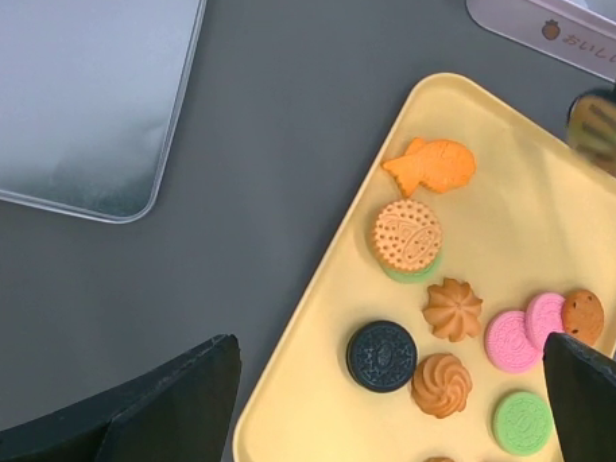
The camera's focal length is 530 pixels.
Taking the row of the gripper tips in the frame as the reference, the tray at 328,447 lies below it.
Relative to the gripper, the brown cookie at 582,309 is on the right.
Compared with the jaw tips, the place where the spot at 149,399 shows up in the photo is lower.
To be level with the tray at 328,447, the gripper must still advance 1.9 inches.
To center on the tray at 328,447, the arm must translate left.
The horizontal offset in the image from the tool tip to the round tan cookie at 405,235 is 0.3 inches to the right.
